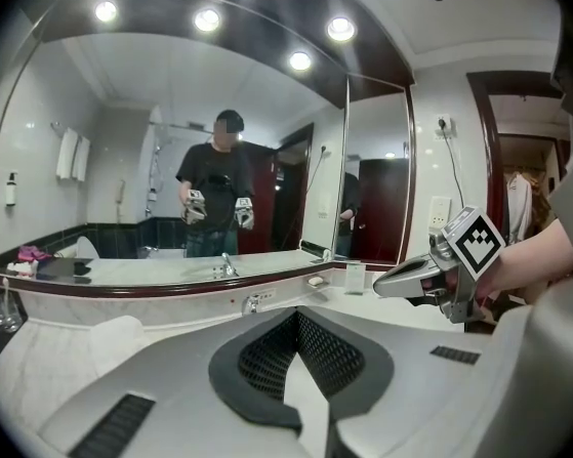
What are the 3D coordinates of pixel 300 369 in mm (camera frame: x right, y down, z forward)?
(30, 334, 291)

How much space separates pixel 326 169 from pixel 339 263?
0.747m

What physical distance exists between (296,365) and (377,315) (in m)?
0.367

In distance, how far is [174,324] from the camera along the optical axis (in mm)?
350

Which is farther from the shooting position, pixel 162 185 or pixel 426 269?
pixel 162 185

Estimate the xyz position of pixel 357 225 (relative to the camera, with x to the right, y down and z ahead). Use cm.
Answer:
(80.6, -3.6, 165.9)

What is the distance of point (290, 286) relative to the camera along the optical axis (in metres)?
0.566

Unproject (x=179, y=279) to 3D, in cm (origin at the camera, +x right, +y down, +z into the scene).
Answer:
(-49.0, 22.9, 61.8)

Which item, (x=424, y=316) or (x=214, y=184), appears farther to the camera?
(x=214, y=184)

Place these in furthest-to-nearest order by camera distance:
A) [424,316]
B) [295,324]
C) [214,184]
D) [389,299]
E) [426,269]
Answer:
[214,184] > [389,299] > [424,316] > [426,269] > [295,324]

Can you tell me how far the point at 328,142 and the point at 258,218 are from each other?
1167 millimetres

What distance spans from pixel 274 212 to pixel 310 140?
99.7cm

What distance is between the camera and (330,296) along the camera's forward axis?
61.7 centimetres

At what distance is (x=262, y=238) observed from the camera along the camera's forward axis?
196.1cm

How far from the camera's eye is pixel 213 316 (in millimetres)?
416

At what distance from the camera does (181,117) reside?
53.34 inches

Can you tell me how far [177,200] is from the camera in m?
1.819

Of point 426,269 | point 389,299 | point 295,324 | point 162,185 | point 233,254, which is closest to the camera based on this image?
point 295,324

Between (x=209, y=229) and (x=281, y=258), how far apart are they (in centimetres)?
52.7

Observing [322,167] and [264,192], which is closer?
[322,167]

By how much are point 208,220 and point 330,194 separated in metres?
0.860

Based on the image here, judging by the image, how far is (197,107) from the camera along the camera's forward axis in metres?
1.232

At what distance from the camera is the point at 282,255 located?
1.138m
